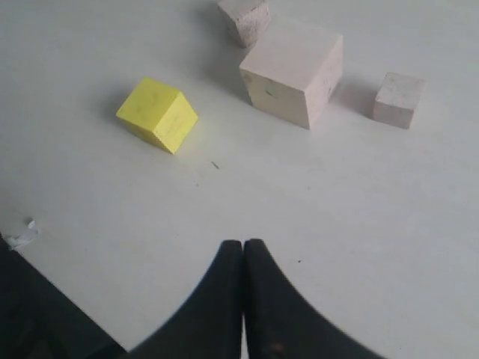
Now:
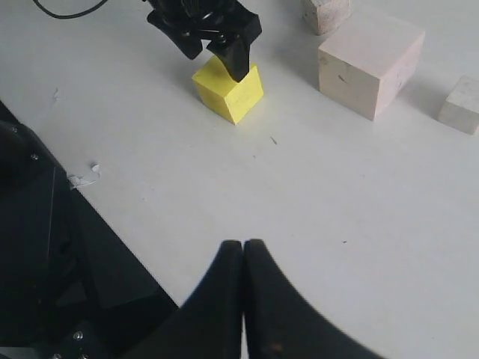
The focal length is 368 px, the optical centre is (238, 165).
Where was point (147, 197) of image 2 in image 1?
[90, 249]
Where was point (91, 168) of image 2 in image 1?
[27, 226]
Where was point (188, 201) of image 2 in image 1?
[134, 245]
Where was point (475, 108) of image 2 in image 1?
[403, 105]
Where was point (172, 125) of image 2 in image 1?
[108, 164]
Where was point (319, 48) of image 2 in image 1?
[240, 66]
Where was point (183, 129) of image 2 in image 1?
[120, 167]
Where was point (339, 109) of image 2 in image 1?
[275, 122]
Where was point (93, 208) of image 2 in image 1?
[35, 269]
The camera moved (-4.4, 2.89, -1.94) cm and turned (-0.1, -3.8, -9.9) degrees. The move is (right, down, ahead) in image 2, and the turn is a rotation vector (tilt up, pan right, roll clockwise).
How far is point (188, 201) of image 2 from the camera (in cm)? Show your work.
In image 1: (134, 245)
Lens distortion: small
Without the rotation = (134, 245) rotated by (0.1, 3.8, 9.9) degrees = (148, 226)
Disparity in x = 148 - 188 = -40 px
Pixels from centre = 148 - 238 = -90 px
Depth = (focal length · move right - pixels from centre · move ahead) / disparity = (368 · (-4.4) - (-90) · (-1.94)) / (-40) = (-1619.2 - 174.6) / (-40) = -1793.8 / (-40) = 44.8 cm
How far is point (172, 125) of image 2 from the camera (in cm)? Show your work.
In image 1: (108, 164)
Lens distortion: small
Without the rotation = (108, 164) rotated by (0.1, 3.8, 9.9) degrees = (137, 144)
Disparity in x = 137 - 172 = -35 px
Pixels from centre = 137 - 238 = -101 px
Depth = (focal length · move right - pixels from centre · move ahead) / disparity = (368 · (-4.4) - (-101) · (-1.94)) / (-35) = (-1619.2 - 195.94) / (-35) = -1815.14 / (-35) = 51.9 cm
